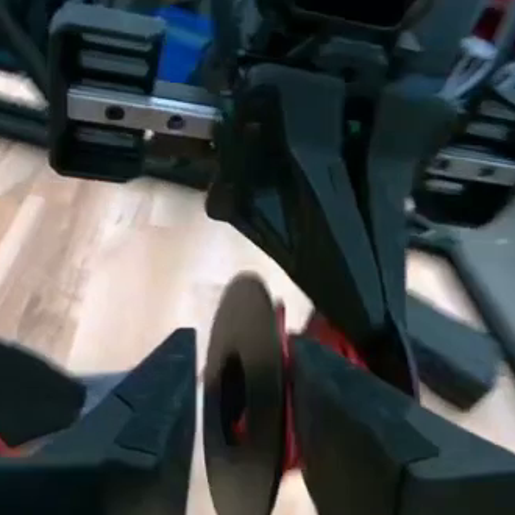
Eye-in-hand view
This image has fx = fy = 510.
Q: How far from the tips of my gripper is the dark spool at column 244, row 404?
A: 19 mm.
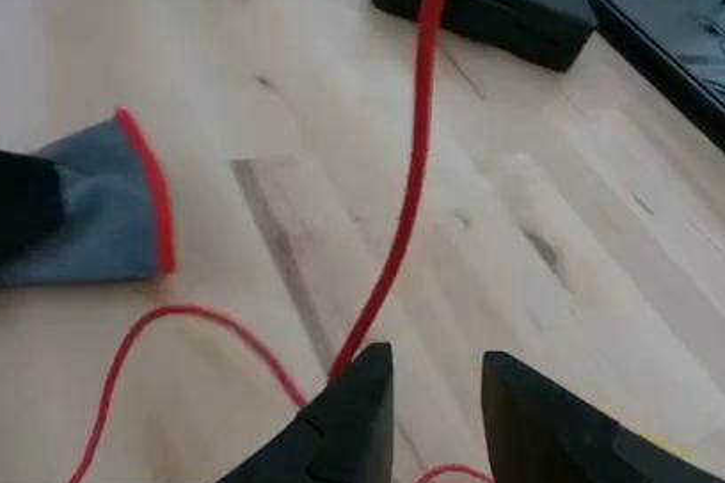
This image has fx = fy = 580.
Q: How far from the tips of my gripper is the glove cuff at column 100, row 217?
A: 152 mm.
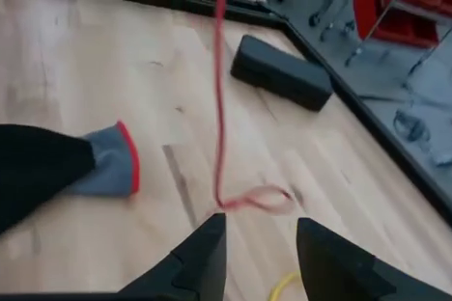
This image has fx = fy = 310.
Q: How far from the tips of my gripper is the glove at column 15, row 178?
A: 216 mm.
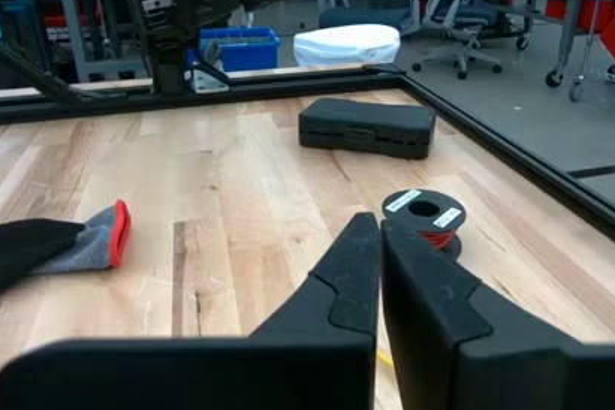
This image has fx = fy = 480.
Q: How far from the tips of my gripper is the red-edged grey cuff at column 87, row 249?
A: 341 mm.
